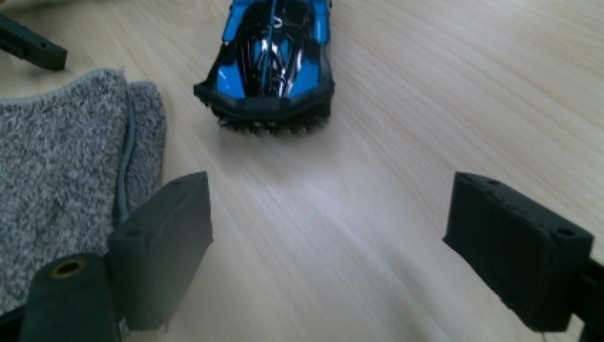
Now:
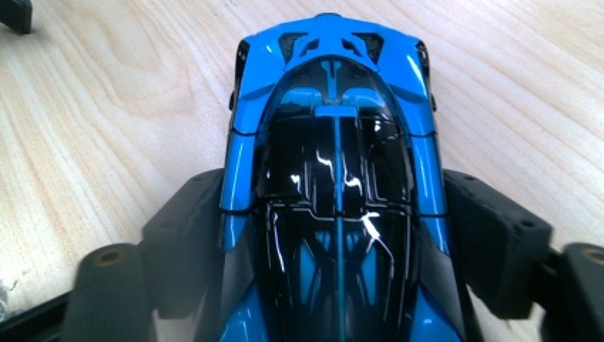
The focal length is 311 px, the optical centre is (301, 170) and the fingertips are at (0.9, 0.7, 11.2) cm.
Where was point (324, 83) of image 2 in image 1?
out of view
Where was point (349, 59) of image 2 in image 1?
out of view
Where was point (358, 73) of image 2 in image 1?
out of view
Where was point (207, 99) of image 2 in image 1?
[220, 18]
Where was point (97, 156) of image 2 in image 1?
[160, 42]
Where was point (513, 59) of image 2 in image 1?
out of view
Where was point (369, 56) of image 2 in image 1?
out of view
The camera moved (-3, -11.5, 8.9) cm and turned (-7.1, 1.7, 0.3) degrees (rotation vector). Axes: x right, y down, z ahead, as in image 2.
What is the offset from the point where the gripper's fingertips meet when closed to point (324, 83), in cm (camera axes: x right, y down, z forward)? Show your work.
In image 1: out of view, so can't triangulate
Depth ~ 8.2 cm
Right of the camera = (x - centre x) * depth / focal length = (324 - 301) * 8.2 / 311 = 0.6 cm
Down from the camera = (y - centre y) * depth / focal length = (83 - 170) * 8.2 / 311 = -2.3 cm
From the fingertips = (right, down, depth) - fingertips = (0.6, -2.3, 8.2) - (0.9, 0.7, 11.2) = (-0.3, -3.0, -3.0) cm
Between the fingers? no
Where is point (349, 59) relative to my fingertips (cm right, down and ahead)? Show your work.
In image 1: out of view, so can't triangulate
Depth ~ 8.3 cm
Right of the camera = (x - centre x) * depth / focal length = (349 - 301) * 8.3 / 311 = 1.3 cm
Down from the camera = (y - centre y) * depth / focal length = (59 - 170) * 8.3 / 311 = -3.0 cm
From the fingertips = (right, down, depth) - fingertips = (1.3, -3.0, 8.3) - (0.9, 0.7, 11.2) = (0.4, -3.7, -2.9) cm
Between the fingers? no
